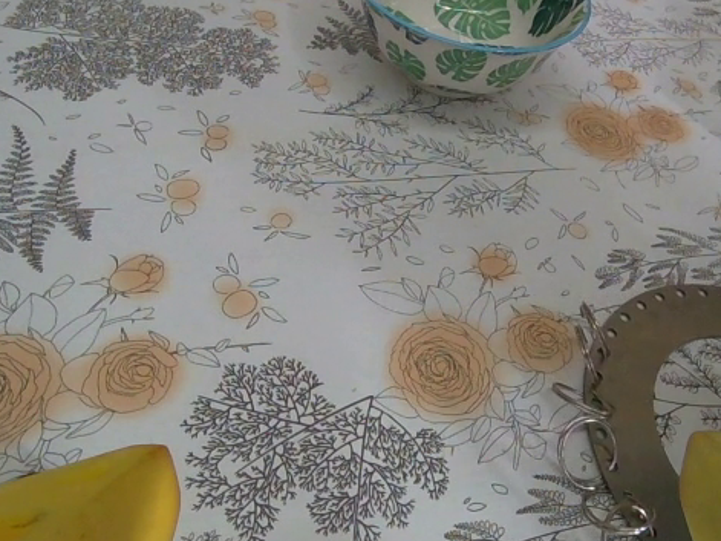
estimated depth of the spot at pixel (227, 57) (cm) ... 30.6
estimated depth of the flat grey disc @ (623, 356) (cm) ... 22.6
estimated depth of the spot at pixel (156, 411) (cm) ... 19.9
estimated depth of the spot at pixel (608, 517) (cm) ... 19.2
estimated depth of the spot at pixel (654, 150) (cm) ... 30.5
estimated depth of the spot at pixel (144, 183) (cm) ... 25.3
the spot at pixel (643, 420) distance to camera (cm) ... 21.1
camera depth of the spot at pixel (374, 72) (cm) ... 31.4
